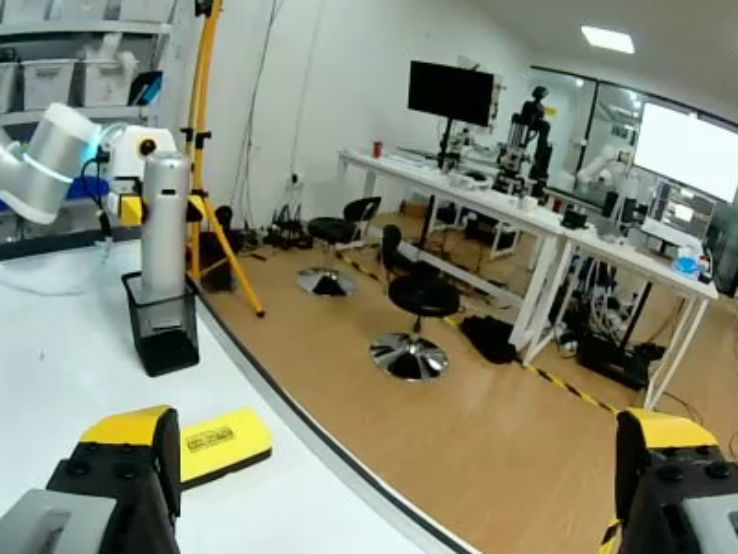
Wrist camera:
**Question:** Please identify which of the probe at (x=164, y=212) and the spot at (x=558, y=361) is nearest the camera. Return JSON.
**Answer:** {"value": "probe at (x=164, y=212)"}

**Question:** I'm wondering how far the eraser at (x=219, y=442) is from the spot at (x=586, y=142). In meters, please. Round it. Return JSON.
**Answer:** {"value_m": 5.8}

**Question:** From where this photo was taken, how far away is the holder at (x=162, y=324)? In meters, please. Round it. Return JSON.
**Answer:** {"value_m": 0.4}

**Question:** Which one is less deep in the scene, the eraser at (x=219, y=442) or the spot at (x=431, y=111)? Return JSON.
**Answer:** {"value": "eraser at (x=219, y=442)"}

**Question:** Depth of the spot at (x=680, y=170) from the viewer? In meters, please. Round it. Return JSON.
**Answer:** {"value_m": 1.4}

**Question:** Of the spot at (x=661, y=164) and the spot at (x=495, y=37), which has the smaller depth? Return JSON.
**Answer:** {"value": "spot at (x=661, y=164)"}

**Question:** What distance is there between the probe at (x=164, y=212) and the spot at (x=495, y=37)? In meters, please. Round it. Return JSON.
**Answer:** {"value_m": 5.1}

